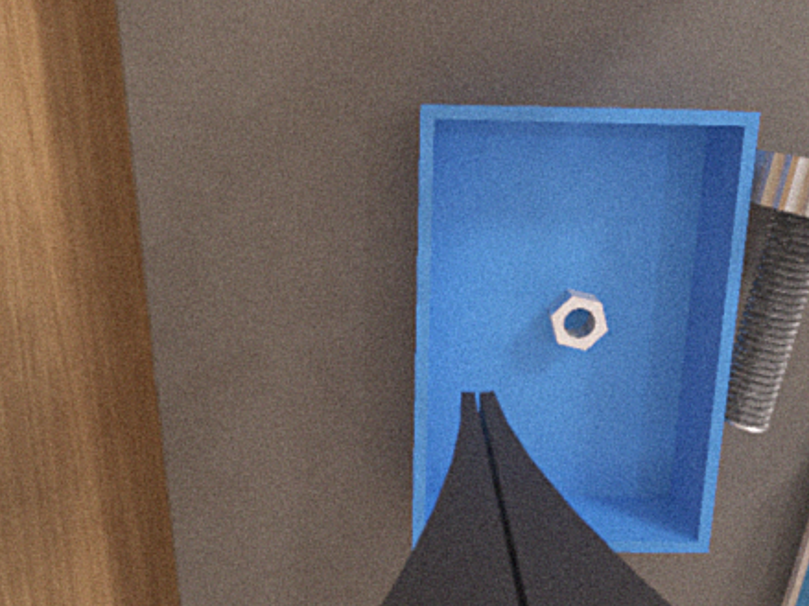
**Could you tell me the side and height adjustment to line the gripper up with the tray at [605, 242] (cm)? Roughly is fine.**
right: 5; up: 1

**If I wanted my jaws lined up with the nut, how far would I slide sideways (cm)? Roughly is fine.**
right: 4

**Align with the point at [656, 431]: left or right?**
right

**How far should you strafe to line up with the bolt (cm)? Roughly is fine.**
right: 10

**camera view, up or down, to get the fingers pointed at the point at [561, 39]**
up

**How far is the tray in front of your fingers, counting only the direction they point (cm)? Roughly is fine. Number only.**
9

**In this wrist-cam shot, is the point at [561, 39] on the left or the right side of the fingers?**
right

**How far is the point at [295, 310] displaced sideways from the gripper fingers (cm)? Roughly is fine.**
left: 5

